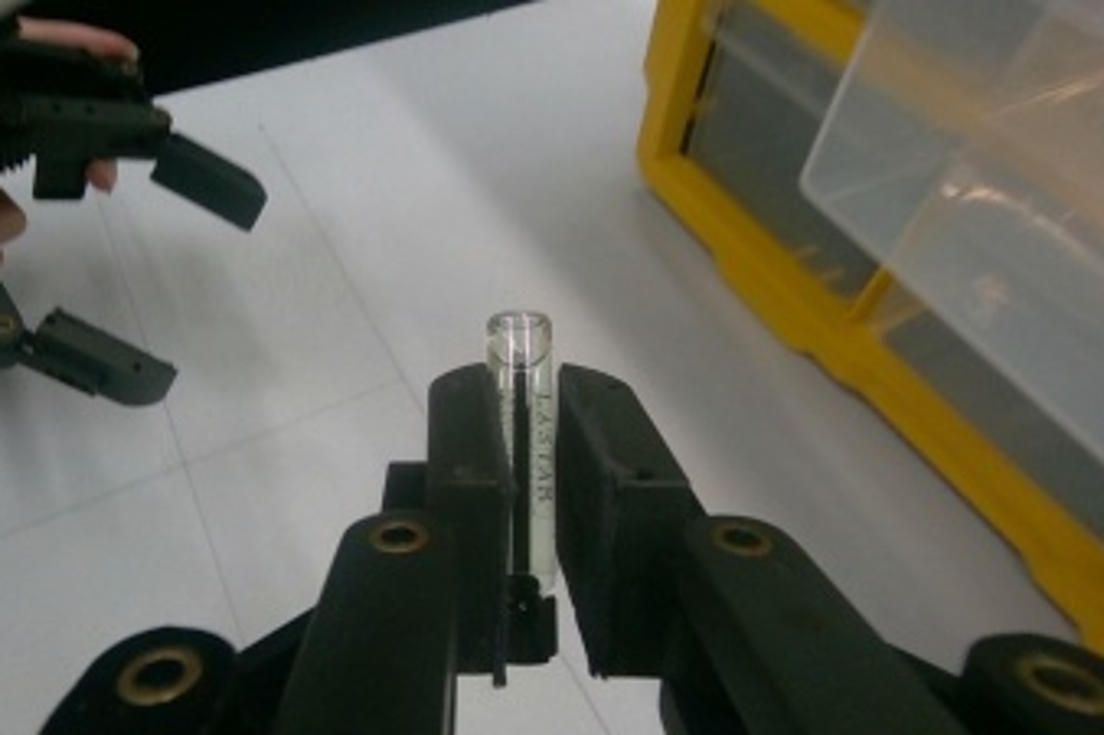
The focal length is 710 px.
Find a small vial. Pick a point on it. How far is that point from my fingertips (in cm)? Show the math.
Where the fingertips would meet: at (515, 432), depth: about 11.2 cm
Small vial: at (520, 328), depth: about 8.8 cm
Ahead = object depth - fingertip depth = 8.8 - 11.2 = -2.4 cm
Right of the fingertips: about -0.1 cm
Down from the fingertips: about -1.4 cm
Total distance = sqrt(ahead^2 + right^2 + down^2) = sqrt((-2.4)^2 + (-0.1)^2 + (-1.4)^2) = 2.8 cm
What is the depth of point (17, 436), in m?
0.279
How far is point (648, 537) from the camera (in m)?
0.075
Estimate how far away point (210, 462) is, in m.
0.274
